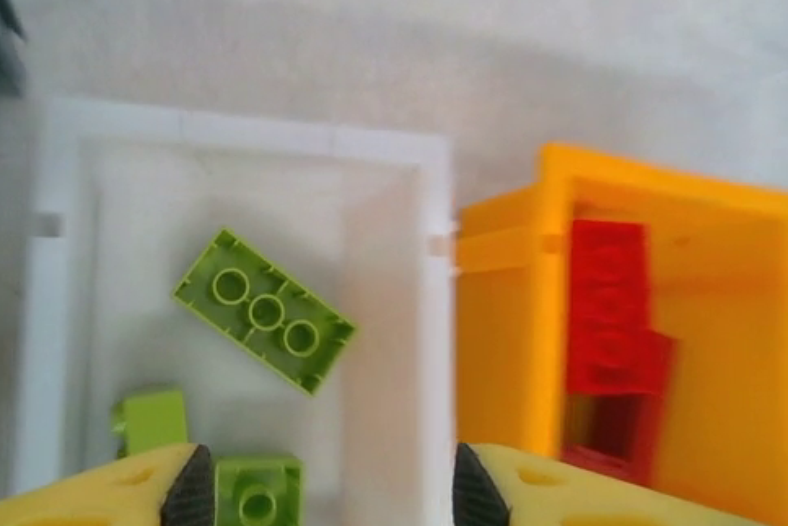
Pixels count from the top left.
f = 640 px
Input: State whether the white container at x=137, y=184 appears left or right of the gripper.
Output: Left
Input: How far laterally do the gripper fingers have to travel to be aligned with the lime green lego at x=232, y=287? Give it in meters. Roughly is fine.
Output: Left: 0.04 m
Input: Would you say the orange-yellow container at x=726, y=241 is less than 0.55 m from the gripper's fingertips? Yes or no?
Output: Yes
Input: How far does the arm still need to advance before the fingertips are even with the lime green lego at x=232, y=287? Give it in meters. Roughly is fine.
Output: 0.14 m
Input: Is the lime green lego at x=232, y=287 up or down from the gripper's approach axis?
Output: Down
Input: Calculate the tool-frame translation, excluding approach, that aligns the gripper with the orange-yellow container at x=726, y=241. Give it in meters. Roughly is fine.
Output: Right: 0.16 m, then down: 0.04 m
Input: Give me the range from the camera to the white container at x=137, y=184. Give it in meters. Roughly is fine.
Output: 0.25 m
